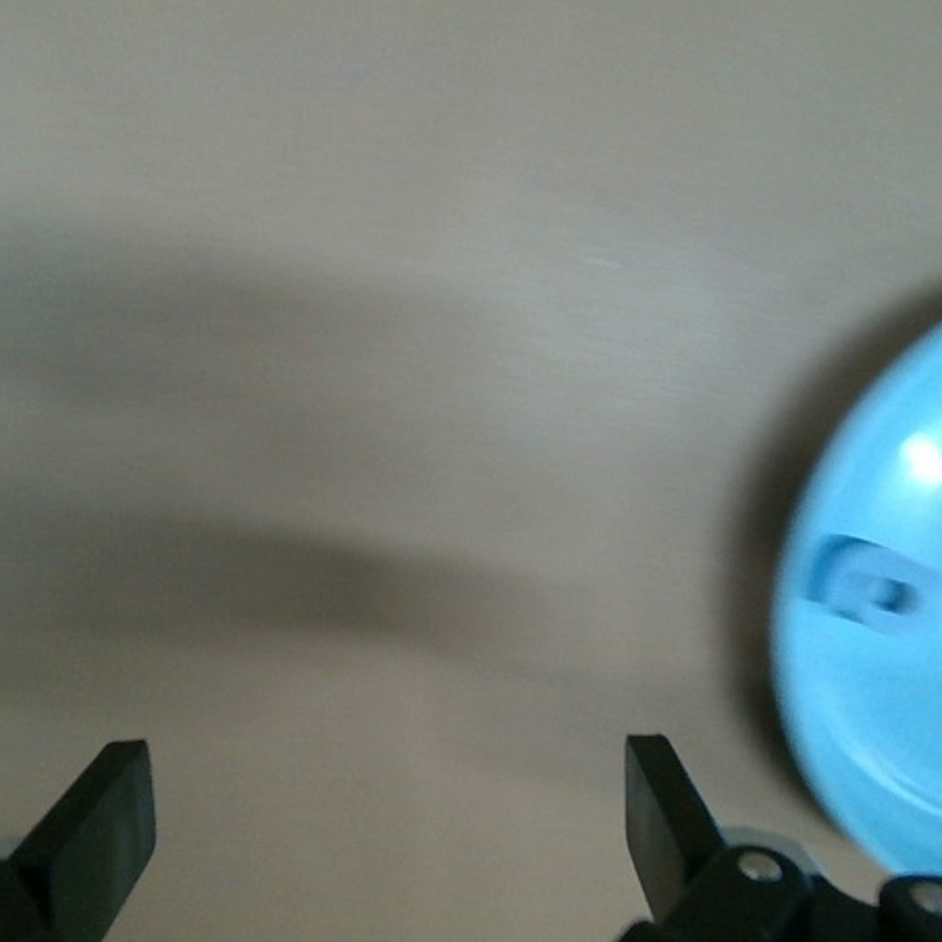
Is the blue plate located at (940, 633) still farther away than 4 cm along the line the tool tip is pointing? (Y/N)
Y
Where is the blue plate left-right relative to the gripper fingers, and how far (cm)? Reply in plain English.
16.2 cm to the right to line up with the blue plate.
